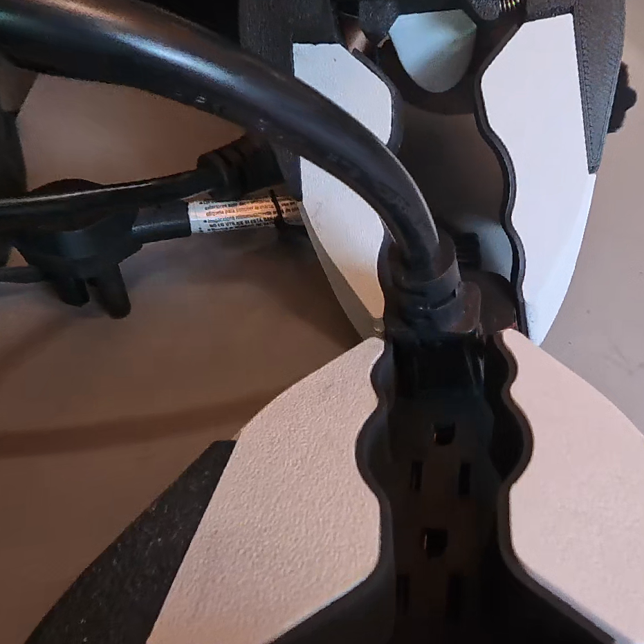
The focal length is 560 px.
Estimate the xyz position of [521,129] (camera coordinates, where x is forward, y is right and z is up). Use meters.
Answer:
(0.149, 0.056, 0.052)

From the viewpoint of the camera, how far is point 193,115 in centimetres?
29.6

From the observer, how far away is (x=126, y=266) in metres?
0.25

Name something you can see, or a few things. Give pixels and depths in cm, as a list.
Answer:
- plug [432, 308]: 11.8 cm

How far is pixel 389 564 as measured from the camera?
0.07 m

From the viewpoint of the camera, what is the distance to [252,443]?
0.313ft

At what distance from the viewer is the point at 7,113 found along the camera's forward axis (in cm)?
31.9

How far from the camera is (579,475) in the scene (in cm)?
7.6

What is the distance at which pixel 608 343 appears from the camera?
17.2 cm

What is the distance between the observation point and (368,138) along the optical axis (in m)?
0.09
